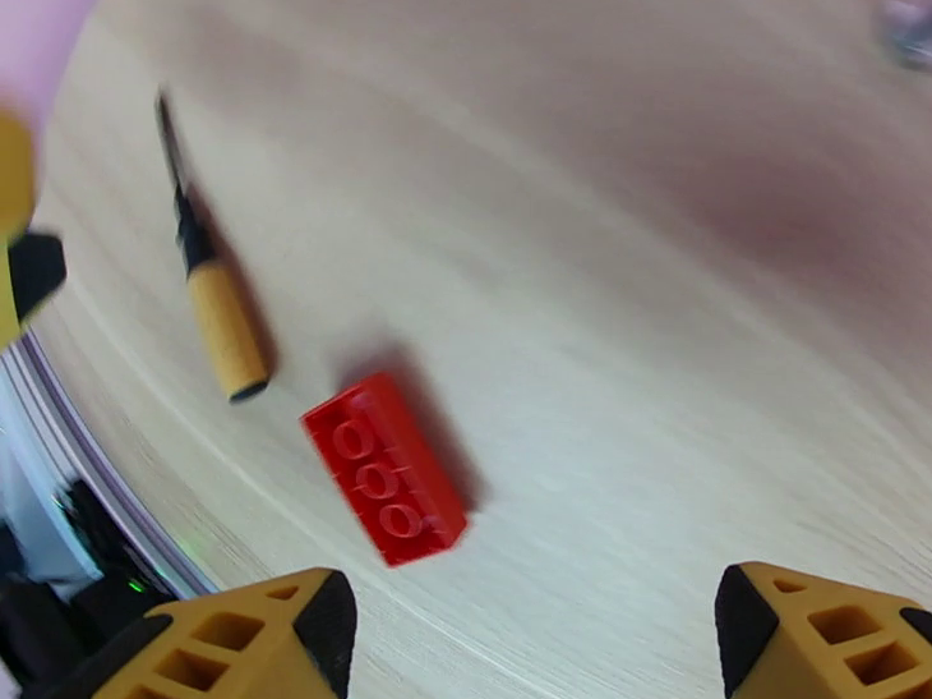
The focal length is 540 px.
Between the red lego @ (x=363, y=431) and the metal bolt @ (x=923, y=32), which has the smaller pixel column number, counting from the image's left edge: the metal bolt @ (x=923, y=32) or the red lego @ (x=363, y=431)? the red lego
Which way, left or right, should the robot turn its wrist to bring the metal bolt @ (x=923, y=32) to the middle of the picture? right
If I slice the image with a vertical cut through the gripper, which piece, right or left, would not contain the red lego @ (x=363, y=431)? right
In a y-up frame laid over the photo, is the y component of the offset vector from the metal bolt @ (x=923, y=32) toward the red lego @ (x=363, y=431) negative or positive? negative
